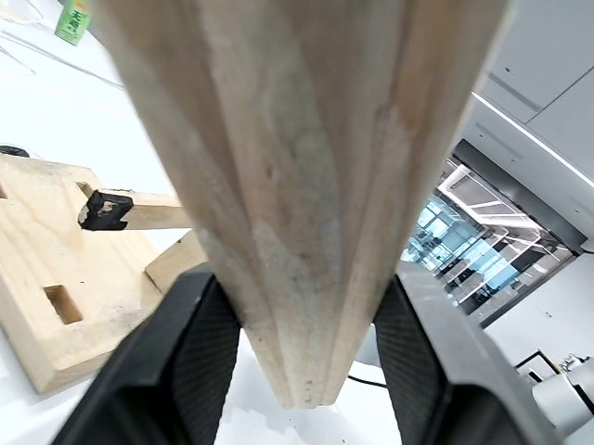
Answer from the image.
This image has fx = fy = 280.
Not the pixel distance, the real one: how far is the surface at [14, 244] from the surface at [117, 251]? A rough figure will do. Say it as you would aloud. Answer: seven centimetres
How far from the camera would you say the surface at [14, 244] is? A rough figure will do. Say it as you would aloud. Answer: twenty-one centimetres
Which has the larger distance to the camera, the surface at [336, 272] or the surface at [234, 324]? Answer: the surface at [234, 324]
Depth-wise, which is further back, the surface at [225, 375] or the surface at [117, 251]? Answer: the surface at [117, 251]
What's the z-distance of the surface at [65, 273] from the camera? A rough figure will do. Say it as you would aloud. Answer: twenty-two centimetres
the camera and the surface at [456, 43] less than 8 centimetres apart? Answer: yes
